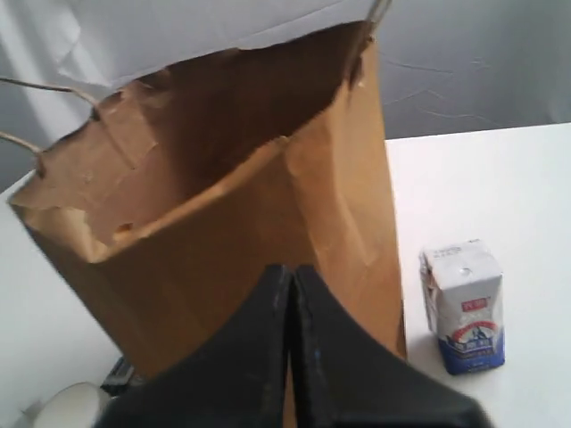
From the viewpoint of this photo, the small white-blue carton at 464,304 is 32.2 cm away.
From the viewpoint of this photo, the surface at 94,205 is 31.1 cm away.
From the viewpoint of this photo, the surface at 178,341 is 24.6 cm away.
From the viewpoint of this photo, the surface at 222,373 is 6.4 cm away.
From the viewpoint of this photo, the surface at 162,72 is 35.3 cm away.
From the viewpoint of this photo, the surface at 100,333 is 51.4 cm away.
